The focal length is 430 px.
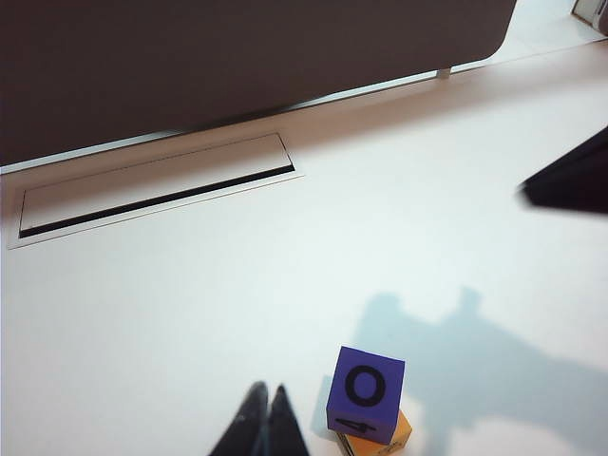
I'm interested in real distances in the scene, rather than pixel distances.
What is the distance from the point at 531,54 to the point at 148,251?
30.32 inches

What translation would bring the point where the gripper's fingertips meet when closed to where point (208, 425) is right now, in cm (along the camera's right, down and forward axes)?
(-8.8, 14.7, 31.4)

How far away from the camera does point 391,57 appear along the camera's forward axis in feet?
2.28

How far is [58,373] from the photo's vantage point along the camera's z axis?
0.45m

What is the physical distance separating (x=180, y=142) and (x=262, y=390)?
1.397 feet

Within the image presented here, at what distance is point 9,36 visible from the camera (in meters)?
0.49

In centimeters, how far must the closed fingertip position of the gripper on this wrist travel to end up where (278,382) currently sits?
35.8

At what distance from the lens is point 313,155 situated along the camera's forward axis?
656 millimetres

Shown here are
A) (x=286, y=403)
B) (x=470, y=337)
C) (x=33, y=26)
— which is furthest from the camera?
(x=33, y=26)

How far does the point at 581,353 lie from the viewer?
441mm

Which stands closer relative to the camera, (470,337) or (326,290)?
(470,337)

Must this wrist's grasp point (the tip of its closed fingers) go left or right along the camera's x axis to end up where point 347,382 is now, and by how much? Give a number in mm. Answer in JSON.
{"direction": "right", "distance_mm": 36}

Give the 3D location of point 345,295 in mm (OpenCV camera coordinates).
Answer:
(38, 77, 494)

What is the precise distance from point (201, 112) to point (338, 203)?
10.22 inches

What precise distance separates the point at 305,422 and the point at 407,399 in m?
0.10

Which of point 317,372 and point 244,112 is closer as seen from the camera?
point 317,372

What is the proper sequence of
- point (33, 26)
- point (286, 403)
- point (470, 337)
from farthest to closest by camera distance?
point (33, 26), point (470, 337), point (286, 403)

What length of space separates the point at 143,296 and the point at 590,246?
538 mm

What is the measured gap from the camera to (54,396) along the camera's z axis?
43.2cm

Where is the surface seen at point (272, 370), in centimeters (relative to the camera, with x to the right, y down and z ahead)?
(-4.1, 14.5, 44.1)

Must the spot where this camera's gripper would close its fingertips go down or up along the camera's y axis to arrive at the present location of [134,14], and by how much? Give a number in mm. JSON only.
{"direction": "up", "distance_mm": 296}

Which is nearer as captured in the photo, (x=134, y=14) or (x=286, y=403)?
(x=286, y=403)

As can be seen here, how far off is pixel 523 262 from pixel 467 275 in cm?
7.2

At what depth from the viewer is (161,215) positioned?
1.925 feet

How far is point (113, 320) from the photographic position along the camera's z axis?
48.5cm

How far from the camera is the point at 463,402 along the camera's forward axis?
16.30 inches

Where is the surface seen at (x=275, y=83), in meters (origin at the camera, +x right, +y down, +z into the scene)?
(-0.055, -0.224, 0.661)
